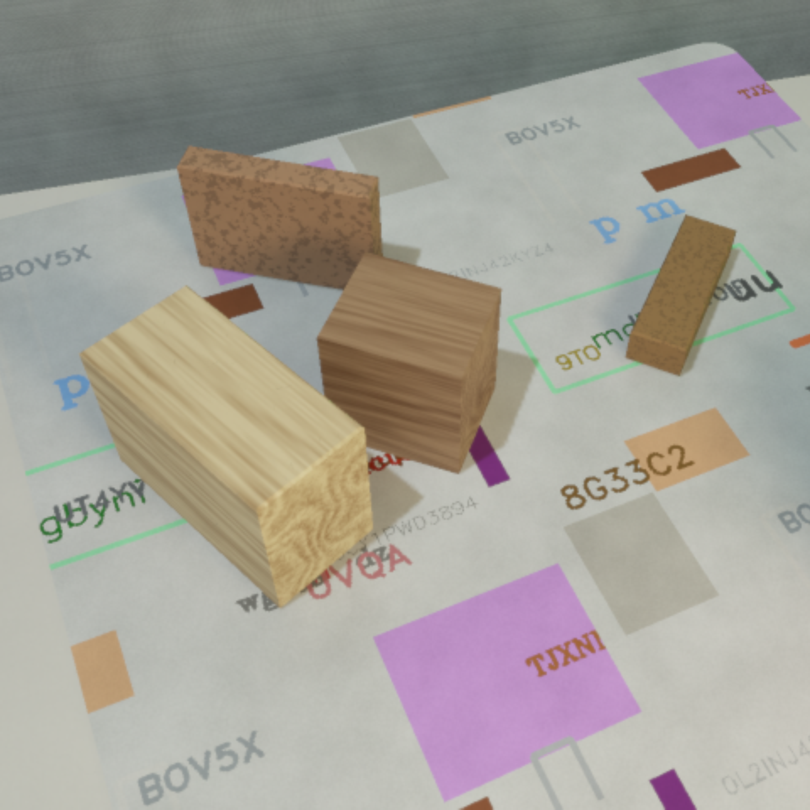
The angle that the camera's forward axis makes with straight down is 38°.
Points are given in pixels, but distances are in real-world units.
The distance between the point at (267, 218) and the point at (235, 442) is 12 cm.
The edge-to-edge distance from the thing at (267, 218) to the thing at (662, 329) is 10 cm.
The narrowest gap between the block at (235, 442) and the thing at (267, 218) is 6 cm.
